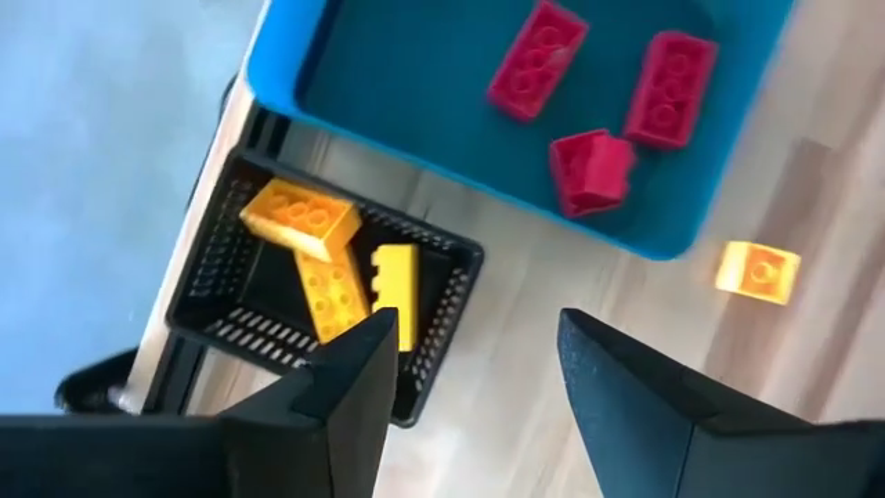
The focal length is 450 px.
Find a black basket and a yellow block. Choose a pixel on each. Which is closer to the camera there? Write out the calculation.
Black basket: at (238, 310), depth ≈ 29.5 cm
Yellow block: at (306, 220), depth ≈ 26.7 cm
Comparison: 26.7 < 29.5
Answer: yellow block
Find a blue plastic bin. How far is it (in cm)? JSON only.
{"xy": [374, 68], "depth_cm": 29.7}
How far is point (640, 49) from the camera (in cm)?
29.6
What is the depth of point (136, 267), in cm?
117.8
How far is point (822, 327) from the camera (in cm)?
30.1
